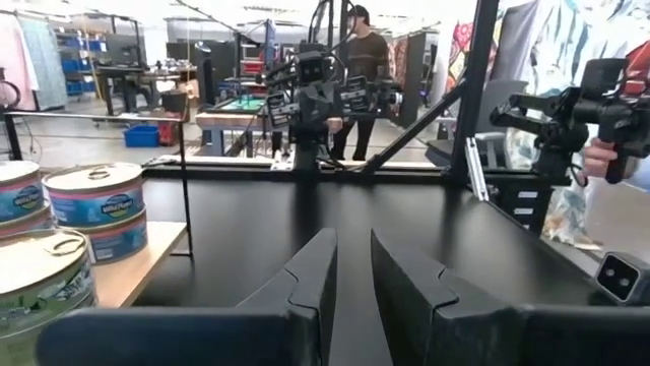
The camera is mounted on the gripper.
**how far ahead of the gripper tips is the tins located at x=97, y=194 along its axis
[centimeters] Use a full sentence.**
Depth-wise, along the approach, the tins located at x=97, y=194 lies in front of the fingers by 20.0 centimeters.

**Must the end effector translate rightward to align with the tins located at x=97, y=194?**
No.

